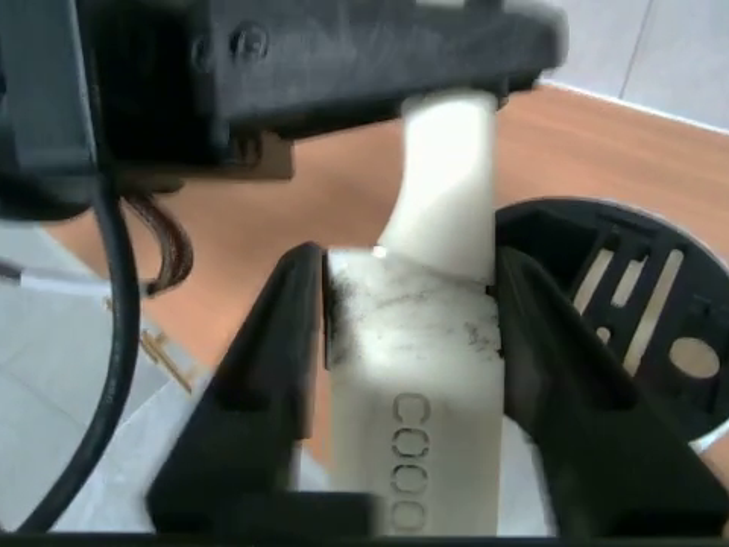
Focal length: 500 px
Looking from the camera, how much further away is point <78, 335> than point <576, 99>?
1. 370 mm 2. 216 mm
1

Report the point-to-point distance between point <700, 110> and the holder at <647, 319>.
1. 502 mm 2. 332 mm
1

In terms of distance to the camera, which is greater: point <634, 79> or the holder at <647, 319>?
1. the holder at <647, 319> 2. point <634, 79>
2

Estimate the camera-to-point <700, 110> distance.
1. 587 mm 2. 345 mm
1

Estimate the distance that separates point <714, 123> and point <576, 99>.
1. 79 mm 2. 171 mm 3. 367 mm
2

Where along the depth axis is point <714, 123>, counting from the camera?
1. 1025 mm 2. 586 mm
2

